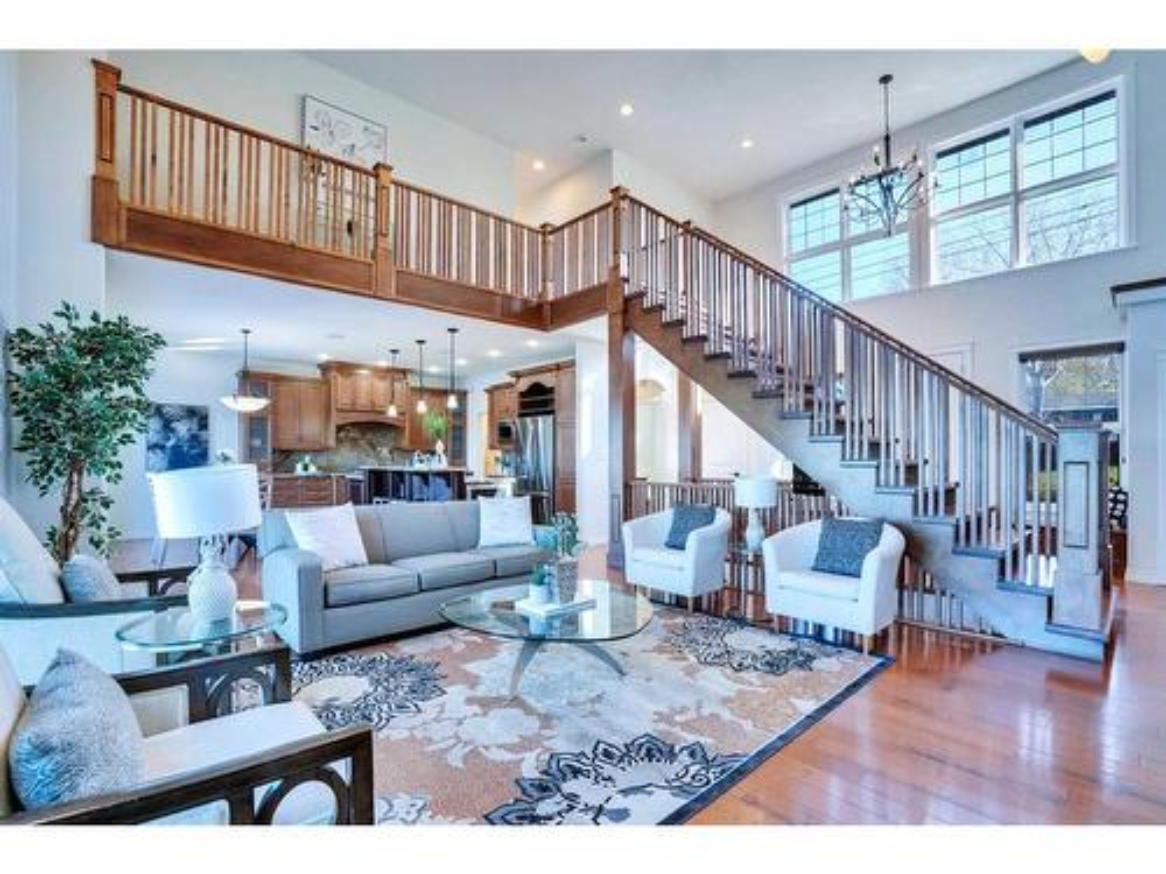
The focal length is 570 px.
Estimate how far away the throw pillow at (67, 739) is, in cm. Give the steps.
Endpoints: (60, 649), (60, 804)
Physical size ≈ 30.1 cm
Apparent size = 804 - 649 = 155 px
Distance from the camera = focal length × physical size / apparent size = 570 × 30.1 / 155 = 110.7 cm
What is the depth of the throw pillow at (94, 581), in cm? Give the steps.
Endpoints: (60, 581), (118, 581)
Physical size ≈ 24.3 cm
Apparent size = 118 - 60 = 58 px
Distance from the camera = focal length × physical size / apparent size = 570 × 24.3 / 58 = 238.8 cm
